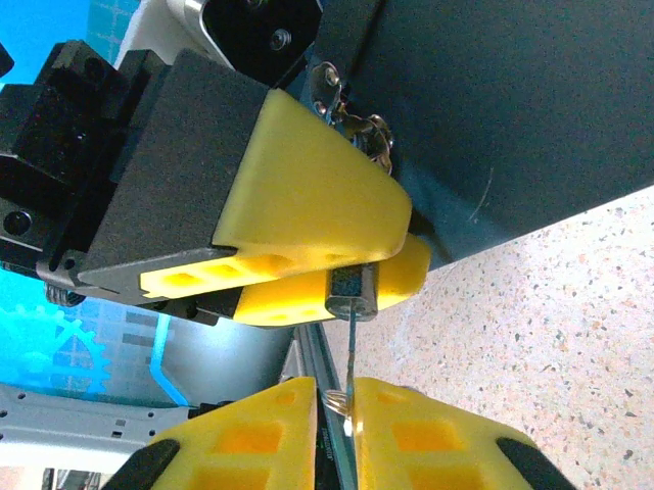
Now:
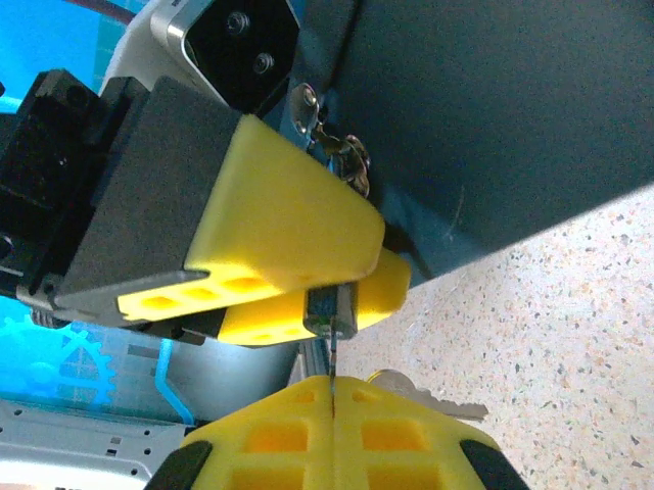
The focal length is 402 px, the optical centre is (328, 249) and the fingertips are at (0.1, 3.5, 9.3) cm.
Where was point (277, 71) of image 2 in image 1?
[292, 49]
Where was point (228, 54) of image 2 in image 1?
[243, 29]
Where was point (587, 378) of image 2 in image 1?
[584, 341]
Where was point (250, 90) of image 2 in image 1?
[265, 67]
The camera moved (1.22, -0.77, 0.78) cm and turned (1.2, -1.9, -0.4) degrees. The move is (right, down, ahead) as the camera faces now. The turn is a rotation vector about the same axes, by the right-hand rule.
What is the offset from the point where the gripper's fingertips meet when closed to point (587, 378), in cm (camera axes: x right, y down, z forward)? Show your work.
Same point in image 1: (584, 341)
Lens distortion: small
Corrected for the turn = (584, 341) rotated by (-1.2, 1.9, 0.4) degrees = (604, 354)
Disparity in y = 354 - 378 = -24 px
Pixels from centre = 354 - 249 = 105 px
Depth = (focal length * move down - pixels from centre * move ahead) / disparity = (402 * (-0.77) - 105 * 0.78) / (-24) = (-309.54 - 81.9) / (-24) = -391.44 / (-24) = 16.3 cm
Right of the camera = (x - centre x) * depth / focal length = (587 - 328) * 16.3 / 402 = 10.5 cm
Down from the camera = (y - centre y) * depth / focal length = (378 - 249) * 16.3 / 402 = 5.2 cm
From the fingertips = (right, down, depth) - fingertips = (10.5, 5.2, 16.3) - (0.1, 3.5, 9.3) = (10.4, 1.7, 7.0) cm
Is that point where the fingertips would close? no
